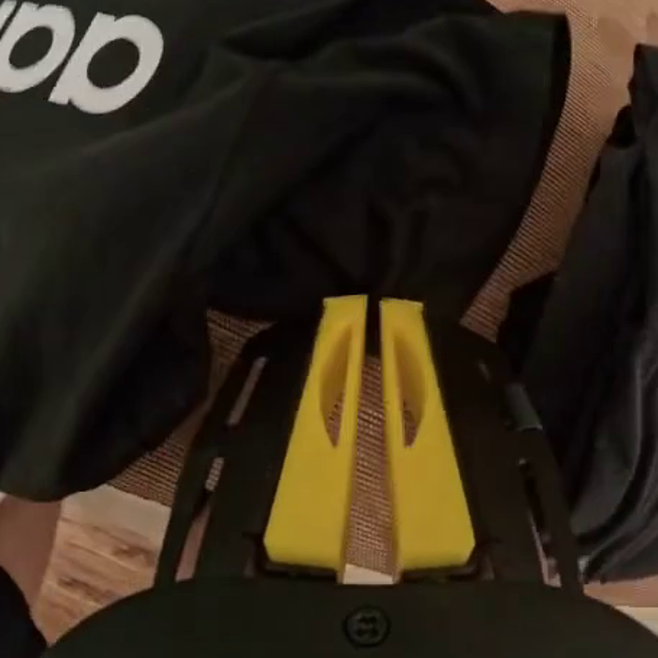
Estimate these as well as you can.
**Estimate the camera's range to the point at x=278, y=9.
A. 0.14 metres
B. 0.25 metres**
A

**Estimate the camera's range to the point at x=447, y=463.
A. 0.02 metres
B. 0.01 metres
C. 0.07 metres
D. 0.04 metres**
C

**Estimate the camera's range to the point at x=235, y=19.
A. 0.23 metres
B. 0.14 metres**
B

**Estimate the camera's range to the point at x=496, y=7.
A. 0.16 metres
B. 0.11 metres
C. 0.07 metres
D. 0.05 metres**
A

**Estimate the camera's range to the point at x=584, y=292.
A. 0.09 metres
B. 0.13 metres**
B

